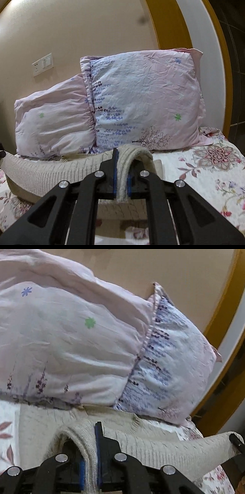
Q1. Pixel (15, 310) or pixel (45, 434): which one is nearer the camera?
A1. Pixel (15, 310).

Q2. For this image, is pixel (58, 290) less than 39cm away from the camera?
A2. Yes.

Q3. is pixel (55, 480) further away than 4cm from cam
A3. Yes.

Q4. Tell me the distance from the camera to pixel (118, 330).
A4. 34.0cm.

